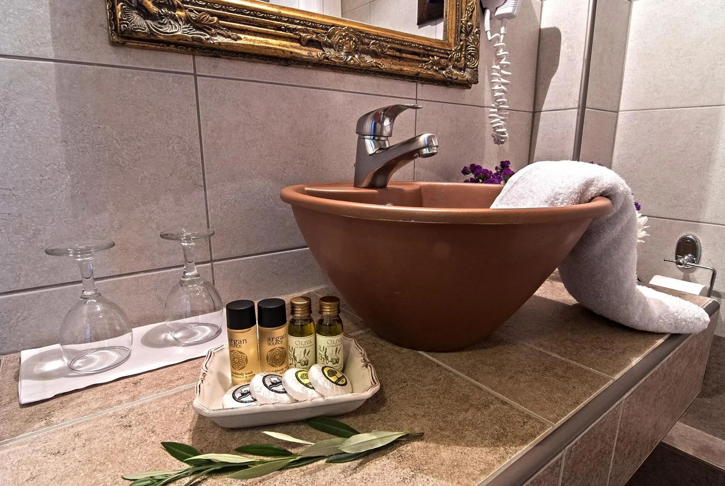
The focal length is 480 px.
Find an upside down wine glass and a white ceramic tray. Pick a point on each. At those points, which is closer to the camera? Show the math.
Upside down wine glass: pixel (92, 318), depth ≈ 47.4 cm
White ceramic tray: pixel (280, 411), depth ≈ 38.8 cm
Compare the depths: 38.8 < 47.4
Answer: white ceramic tray
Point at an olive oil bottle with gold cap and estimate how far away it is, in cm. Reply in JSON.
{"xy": [330, 334], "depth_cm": 44.6}
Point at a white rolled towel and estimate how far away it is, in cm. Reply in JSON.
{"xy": [601, 247], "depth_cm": 53.5}
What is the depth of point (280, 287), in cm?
68.4
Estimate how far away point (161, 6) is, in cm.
52.9
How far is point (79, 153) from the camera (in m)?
0.513
